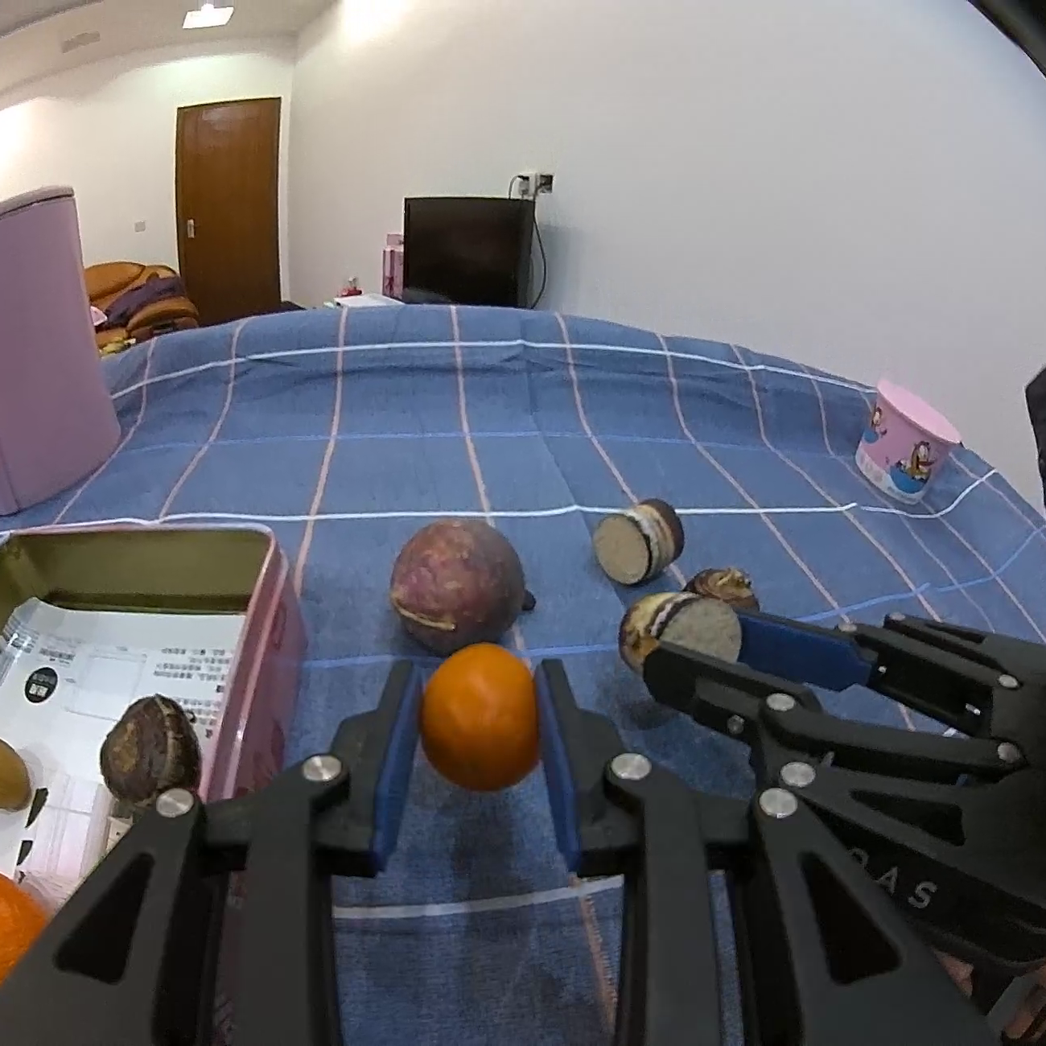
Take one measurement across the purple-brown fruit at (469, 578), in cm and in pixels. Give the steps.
Actual size ≈ 4.5 cm
Edges: (398, 614), (517, 555)
Size in pixels = √((517 − 398)² + (614 − 555)²) = 133 px
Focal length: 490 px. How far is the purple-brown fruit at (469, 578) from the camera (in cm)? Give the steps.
Distance from the camera = focal length × actual size / size in pixels = 490 × 4.5 / 133 = 16.6 cm
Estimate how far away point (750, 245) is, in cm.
89.7
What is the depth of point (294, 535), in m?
0.23
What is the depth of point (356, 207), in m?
2.35
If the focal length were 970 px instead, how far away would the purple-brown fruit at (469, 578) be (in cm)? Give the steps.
Distance from the camera = focal length × actual size / size in pixels = 970 × 4.5 / 133 = 32.8 cm
